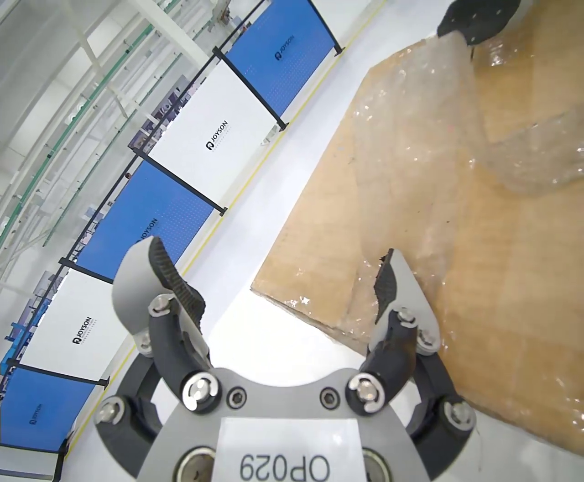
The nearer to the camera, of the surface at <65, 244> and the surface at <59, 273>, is the surface at <59, 273>.
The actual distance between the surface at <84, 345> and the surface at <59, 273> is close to 0.96m.
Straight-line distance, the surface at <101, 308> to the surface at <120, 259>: 0.68m.
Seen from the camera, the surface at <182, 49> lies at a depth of 2.39m.
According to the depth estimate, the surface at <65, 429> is 2.62m from the camera.
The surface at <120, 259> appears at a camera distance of 2.51m.
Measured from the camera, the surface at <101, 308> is 2.55m away.
